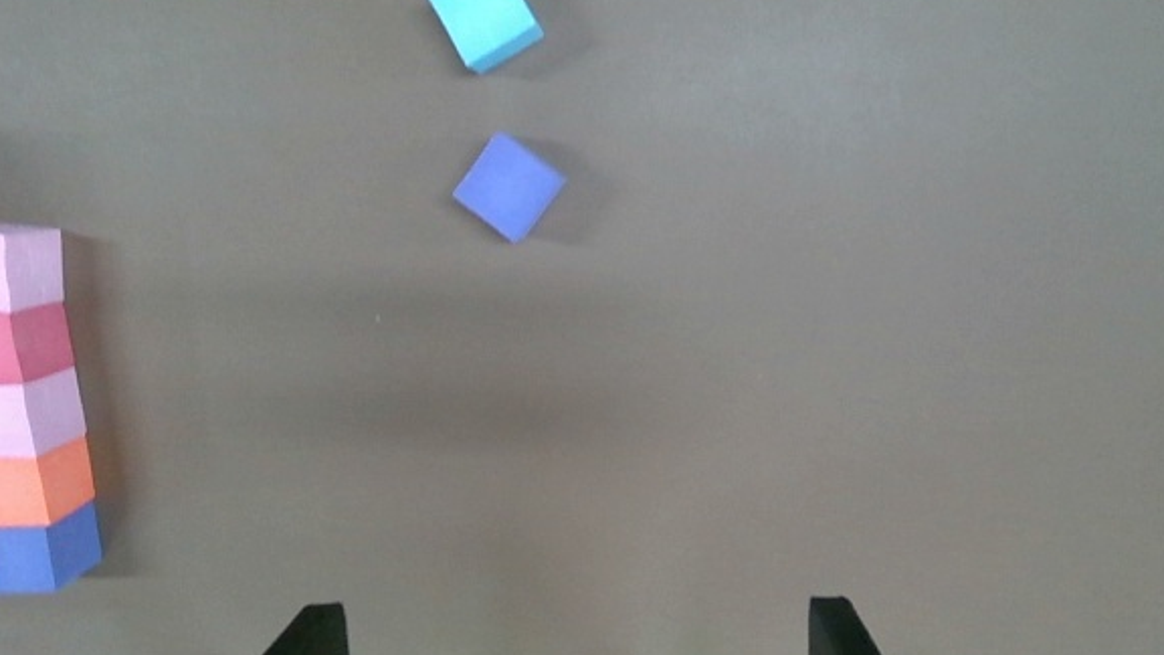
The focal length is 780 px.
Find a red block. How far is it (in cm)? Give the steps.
Location: (27, 346)
Edge pixels: (20, 311), (28, 382)
Apparent size = √((28 − 20)² + (382 − 311)²) = 71 px
Real size ≈ 5.8 cm
Distance = focal length × real size ÷ apparent size = 780 × 5.8 ÷ 71 = 63.7 cm
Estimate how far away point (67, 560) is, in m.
0.676
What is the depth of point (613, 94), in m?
0.626
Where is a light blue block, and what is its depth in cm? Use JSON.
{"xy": [479, 7], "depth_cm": 55.9}
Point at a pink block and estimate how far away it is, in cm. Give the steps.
Location: (23, 273)
Edge pixels: (22, 227), (22, 310)
Apparent size = 310 − 227 = 83 px
Real size ≈ 6.6 cm
Distance = focal length × real size ÷ apparent size = 780 × 6.6 ÷ 83 = 62.0 cm
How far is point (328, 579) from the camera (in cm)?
72.1
